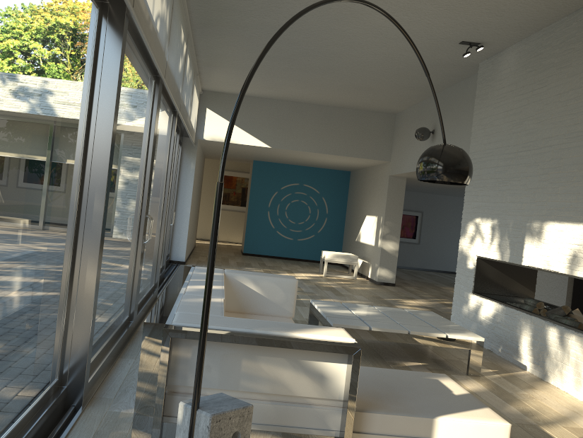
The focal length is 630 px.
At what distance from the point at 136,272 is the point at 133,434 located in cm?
268

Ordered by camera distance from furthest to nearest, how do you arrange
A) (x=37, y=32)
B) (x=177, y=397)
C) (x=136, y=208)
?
(x=136, y=208) > (x=177, y=397) > (x=37, y=32)

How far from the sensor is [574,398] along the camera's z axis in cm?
471

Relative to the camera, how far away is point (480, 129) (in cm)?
698

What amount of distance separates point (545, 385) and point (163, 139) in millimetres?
4059

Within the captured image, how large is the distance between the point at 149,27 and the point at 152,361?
2.32 metres

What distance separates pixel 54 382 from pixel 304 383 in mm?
1376

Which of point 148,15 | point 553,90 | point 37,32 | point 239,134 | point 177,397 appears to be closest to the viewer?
point 37,32

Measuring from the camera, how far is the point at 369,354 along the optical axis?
17.6 ft

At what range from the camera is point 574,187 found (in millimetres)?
5050

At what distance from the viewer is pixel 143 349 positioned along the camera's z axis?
245 cm

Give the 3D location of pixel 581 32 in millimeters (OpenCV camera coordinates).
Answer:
(2348, -1509, 5160)

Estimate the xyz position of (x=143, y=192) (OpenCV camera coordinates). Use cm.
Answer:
(-120, -21, 501)

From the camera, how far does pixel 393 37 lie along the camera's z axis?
6.54 m

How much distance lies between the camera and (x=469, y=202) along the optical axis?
7.10 m

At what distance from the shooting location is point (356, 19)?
6071 mm

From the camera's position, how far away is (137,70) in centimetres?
406

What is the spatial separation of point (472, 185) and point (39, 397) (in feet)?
17.8

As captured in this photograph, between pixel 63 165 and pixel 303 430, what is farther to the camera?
pixel 63 165

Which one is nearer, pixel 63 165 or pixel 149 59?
pixel 63 165

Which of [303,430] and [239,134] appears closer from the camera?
[303,430]

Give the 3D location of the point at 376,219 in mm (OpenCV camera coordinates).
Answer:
(1582, -2, 11800)

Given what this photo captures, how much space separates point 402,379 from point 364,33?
14.2 ft
